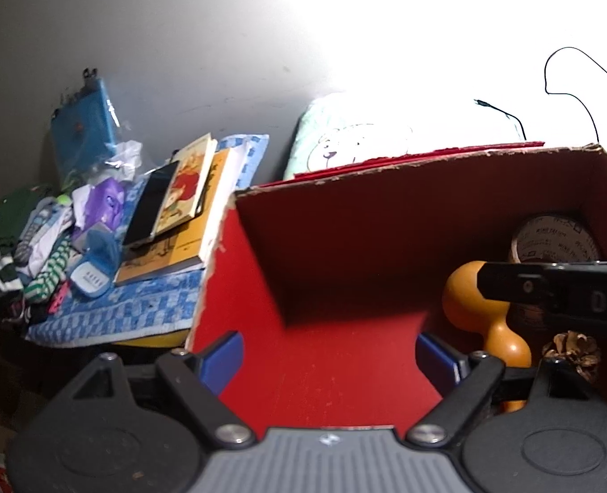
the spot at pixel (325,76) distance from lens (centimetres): 57.0
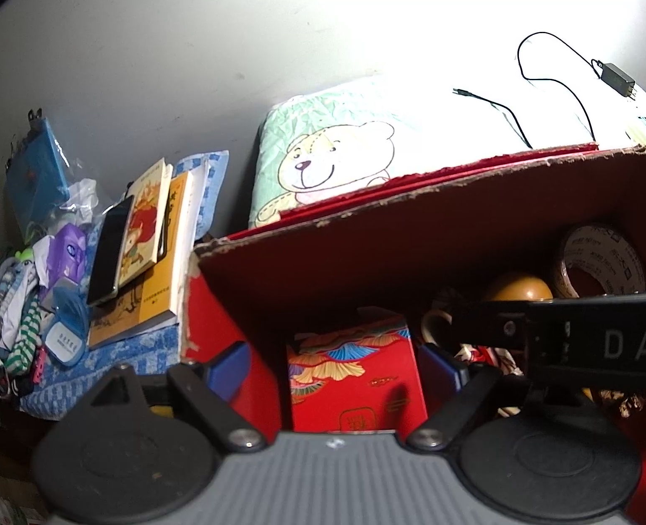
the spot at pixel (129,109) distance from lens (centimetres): 45.1
